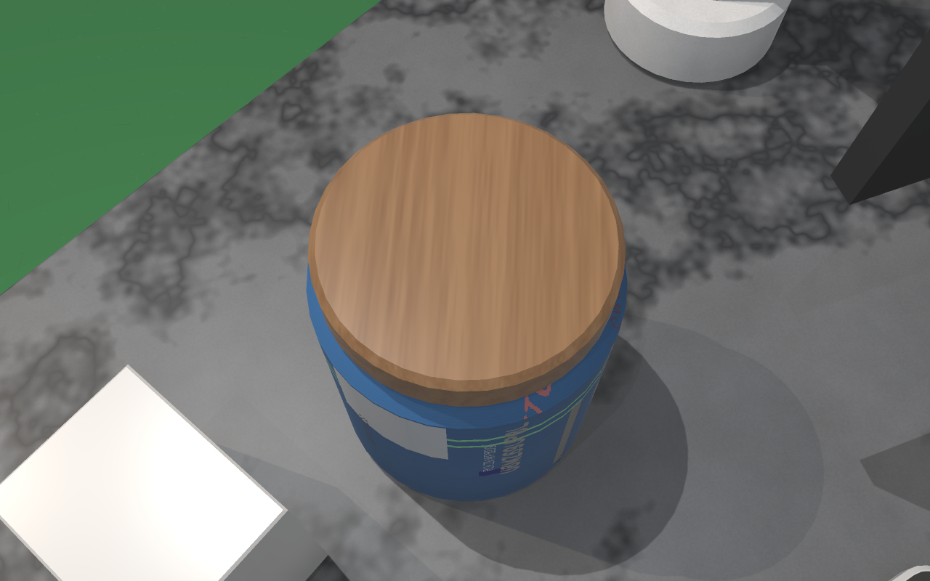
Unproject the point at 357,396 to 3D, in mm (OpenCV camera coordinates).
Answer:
(-28, 27, 222)

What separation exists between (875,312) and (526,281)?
7.07 inches

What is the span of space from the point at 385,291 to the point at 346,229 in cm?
2.0

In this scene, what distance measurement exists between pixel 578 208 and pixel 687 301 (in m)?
0.123

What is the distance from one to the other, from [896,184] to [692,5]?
0.181 metres

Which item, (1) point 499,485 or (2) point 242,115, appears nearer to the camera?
(1) point 499,485

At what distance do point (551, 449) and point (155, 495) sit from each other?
112 millimetres

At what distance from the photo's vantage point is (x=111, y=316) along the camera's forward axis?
1.055ft

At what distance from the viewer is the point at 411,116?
1.185 feet

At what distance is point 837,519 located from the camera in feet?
0.946

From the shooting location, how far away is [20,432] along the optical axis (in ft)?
0.992

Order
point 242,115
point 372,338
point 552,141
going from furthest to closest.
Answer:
point 242,115, point 552,141, point 372,338

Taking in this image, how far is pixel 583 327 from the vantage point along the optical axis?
20.2cm

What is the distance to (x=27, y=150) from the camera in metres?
1.126

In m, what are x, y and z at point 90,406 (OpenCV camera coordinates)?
(-0.100, 0.031, 0.231)

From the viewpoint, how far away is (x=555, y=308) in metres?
0.204

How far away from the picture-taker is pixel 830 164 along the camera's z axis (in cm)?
35.0

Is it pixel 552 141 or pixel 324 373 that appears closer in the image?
pixel 552 141

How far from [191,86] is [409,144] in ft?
3.409

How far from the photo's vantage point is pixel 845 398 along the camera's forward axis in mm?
307

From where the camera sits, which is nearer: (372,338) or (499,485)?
(372,338)

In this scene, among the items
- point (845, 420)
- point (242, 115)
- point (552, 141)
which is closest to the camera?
point (552, 141)

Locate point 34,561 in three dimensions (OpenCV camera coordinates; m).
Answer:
(-0.141, 0.089, 0.283)
